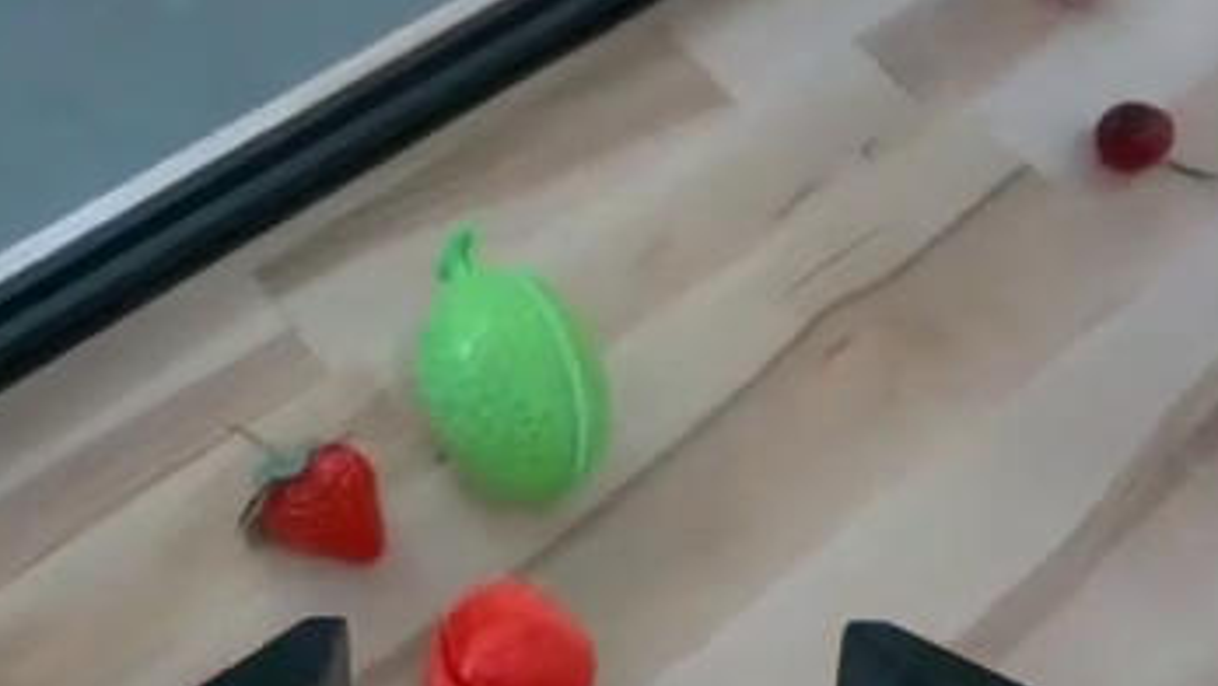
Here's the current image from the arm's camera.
**Question:** If the tiny red strawberry at (320, 502) were pushed directly toward the centre of the photo, which way would it move in the image, left or right?
**Answer:** right

**Question:** If the tiny red strawberry at (320, 502) slides left in the image, does the sideways gap between it and the red ball get smaller?
**Answer:** no

